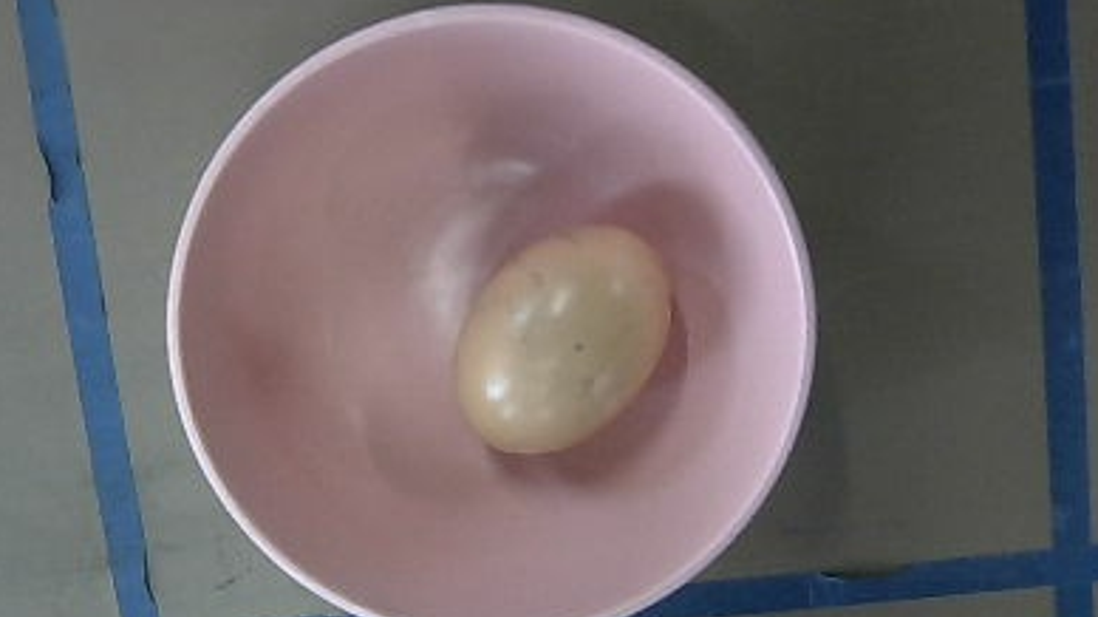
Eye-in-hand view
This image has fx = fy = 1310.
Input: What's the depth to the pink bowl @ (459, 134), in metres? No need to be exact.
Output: 0.30 m
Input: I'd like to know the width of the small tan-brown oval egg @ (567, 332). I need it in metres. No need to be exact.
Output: 0.06 m
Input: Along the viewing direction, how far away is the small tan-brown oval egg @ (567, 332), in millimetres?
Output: 286 mm
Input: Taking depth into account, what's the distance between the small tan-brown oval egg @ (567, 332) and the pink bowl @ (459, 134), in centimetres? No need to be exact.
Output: 5 cm
